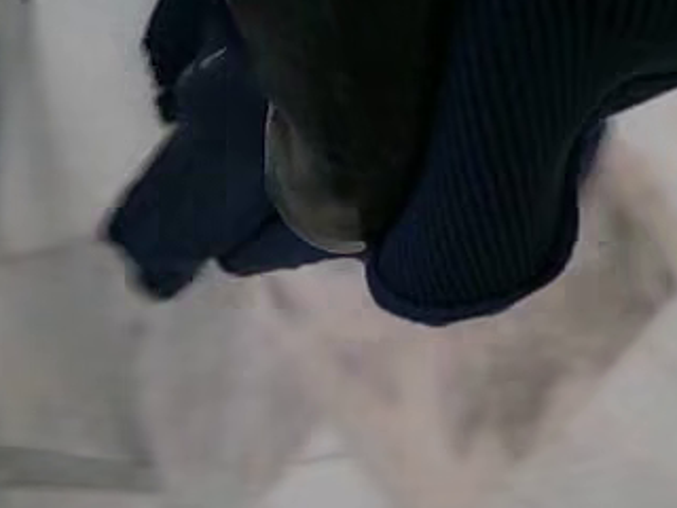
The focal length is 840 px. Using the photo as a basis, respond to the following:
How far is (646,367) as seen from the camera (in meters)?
0.70

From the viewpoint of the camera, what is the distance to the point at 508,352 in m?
0.69

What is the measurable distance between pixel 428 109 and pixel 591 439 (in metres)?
0.70

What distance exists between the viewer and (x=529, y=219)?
0.07 metres

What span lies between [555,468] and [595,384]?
3.36 inches

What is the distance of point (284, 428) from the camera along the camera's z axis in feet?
2.30

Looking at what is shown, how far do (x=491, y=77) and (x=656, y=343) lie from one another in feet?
2.25

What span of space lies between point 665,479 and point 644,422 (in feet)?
0.22

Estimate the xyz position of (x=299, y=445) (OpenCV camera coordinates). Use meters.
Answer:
(-0.032, 0.159, 0.706)

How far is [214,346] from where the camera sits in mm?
676

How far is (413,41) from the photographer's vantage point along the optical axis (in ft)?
0.21

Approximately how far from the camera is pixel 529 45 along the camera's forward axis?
0.06 m

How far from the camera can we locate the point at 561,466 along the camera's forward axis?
722 millimetres

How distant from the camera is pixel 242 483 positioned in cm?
71.9

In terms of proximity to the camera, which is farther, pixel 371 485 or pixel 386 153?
pixel 371 485

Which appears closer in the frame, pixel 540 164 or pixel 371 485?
pixel 540 164

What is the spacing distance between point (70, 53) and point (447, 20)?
59.8 cm

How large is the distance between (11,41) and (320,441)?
378 millimetres

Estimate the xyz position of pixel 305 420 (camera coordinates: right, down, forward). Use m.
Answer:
(-0.026, 0.136, 0.698)

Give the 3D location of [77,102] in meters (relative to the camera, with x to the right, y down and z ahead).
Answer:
(-0.185, -0.108, 0.623)
